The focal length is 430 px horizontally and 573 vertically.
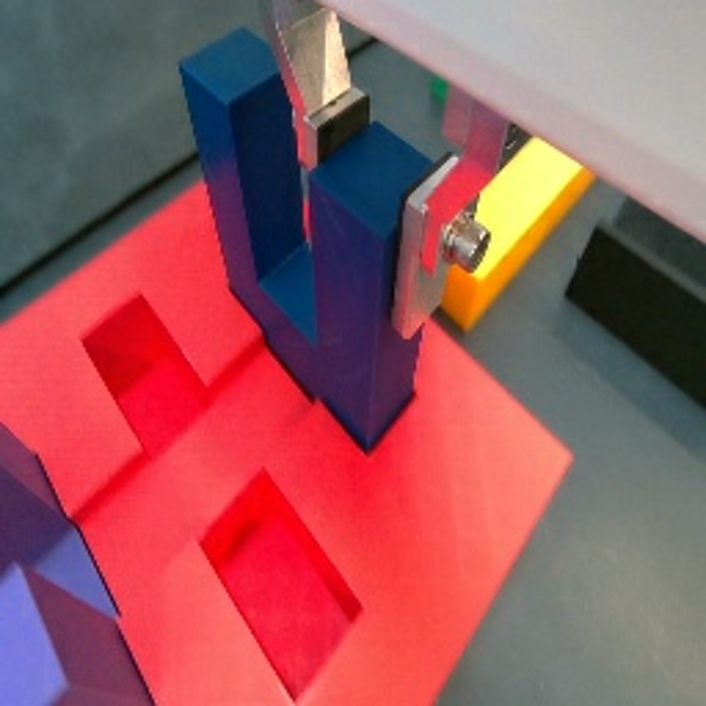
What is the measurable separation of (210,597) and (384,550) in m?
0.07

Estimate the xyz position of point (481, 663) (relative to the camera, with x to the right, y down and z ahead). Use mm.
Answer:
(63, 107, 198)

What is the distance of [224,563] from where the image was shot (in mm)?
206

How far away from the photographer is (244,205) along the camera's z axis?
0.18 meters

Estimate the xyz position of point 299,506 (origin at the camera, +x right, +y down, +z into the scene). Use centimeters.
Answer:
(-1.9, 4.6, 17.6)

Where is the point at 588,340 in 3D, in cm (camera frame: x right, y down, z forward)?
(15.9, -0.8, 27.9)

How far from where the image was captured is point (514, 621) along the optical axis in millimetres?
206

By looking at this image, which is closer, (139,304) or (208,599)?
(208,599)

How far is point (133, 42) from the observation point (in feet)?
1.06

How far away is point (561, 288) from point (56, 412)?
0.30 m

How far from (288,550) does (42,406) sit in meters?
0.12

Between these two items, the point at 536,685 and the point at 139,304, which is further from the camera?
the point at 139,304

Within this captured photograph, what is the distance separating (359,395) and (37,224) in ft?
0.88

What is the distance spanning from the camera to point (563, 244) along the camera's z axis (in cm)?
31.7

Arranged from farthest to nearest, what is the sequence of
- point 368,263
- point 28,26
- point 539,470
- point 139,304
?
1. point 28,26
2. point 139,304
3. point 539,470
4. point 368,263

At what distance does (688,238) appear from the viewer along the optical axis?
0.29m

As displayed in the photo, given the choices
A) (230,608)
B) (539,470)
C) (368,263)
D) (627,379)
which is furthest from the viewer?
(627,379)

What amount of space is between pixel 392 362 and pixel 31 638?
0.12 m

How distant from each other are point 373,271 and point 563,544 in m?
0.17

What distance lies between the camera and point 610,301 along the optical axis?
0.27 m

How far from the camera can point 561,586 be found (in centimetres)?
21.2

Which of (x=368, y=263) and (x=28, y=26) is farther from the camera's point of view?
(x=28, y=26)

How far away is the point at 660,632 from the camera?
8.01 inches
